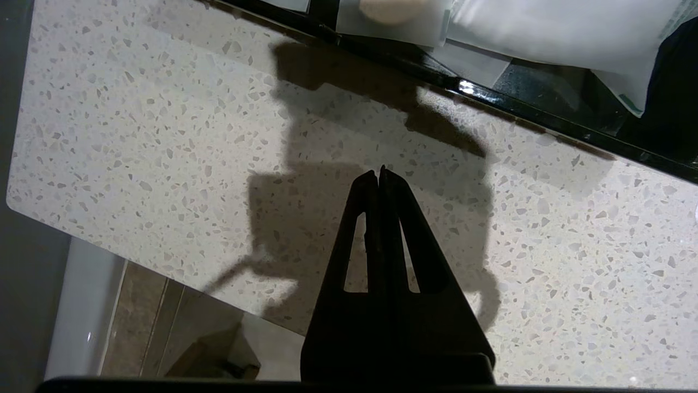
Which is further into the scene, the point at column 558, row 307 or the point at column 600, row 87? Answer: the point at column 558, row 307
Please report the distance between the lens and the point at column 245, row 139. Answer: 171 millimeters
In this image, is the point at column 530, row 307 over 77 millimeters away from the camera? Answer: yes
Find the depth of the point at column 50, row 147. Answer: 185 millimeters
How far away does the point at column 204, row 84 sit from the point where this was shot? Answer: 167 millimeters
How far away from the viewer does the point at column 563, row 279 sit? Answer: 169 millimeters
